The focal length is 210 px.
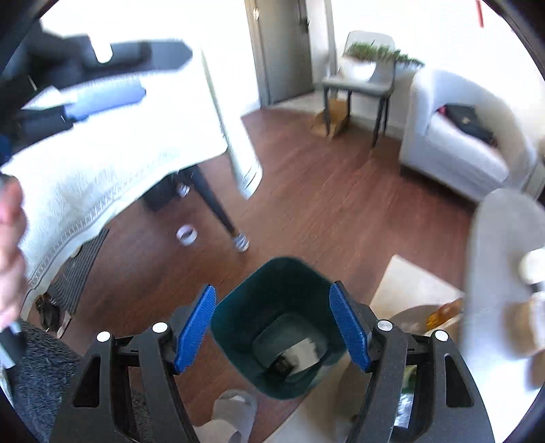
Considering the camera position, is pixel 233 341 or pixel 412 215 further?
pixel 412 215

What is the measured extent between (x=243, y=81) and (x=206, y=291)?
7.021 feet

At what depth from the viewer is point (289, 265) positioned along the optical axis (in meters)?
0.414

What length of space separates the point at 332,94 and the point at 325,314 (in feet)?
5.440

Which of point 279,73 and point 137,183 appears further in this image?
point 279,73

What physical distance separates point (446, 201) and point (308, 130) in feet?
3.498

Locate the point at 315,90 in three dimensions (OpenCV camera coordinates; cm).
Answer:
(58.3, -185.2, 229.5)

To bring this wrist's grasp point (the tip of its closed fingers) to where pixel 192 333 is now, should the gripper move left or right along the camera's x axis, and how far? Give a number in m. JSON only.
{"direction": "left", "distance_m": 0.035}

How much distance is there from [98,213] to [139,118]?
182mm

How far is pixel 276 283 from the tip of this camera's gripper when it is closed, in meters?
0.341

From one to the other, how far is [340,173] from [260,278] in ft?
2.717

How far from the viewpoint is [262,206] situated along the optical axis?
92.4 centimetres

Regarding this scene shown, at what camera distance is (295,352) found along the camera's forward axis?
480 millimetres

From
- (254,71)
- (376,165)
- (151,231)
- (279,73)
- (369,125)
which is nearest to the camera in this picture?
(151,231)

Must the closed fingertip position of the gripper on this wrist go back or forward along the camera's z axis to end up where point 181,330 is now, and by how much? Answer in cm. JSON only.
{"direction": "back", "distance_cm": 5.6}

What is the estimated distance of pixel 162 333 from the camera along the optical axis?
6.7cm

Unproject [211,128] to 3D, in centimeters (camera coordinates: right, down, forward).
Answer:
(-11.7, -19.5, 35.9)

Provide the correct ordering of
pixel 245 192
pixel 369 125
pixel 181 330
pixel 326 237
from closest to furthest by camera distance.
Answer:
pixel 181 330
pixel 245 192
pixel 326 237
pixel 369 125

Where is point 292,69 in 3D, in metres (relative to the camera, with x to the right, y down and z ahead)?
(0.235, -1.827, 1.857)

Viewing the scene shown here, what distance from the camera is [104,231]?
0.981m

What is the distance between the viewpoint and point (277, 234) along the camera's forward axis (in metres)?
0.812

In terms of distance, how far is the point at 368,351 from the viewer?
0.063 metres

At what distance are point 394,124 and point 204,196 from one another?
1444 mm

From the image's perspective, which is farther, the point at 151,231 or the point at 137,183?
the point at 151,231

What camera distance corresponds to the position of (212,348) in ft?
1.801

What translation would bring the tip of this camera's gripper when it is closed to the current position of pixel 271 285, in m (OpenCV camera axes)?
(-0.001, 0.086, 0.326)

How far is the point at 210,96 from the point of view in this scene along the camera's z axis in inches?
12.99
